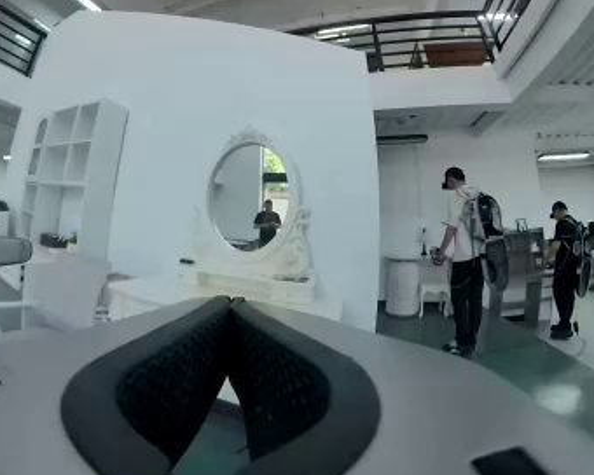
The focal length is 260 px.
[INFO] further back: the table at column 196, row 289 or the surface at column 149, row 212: The surface at column 149, row 212.
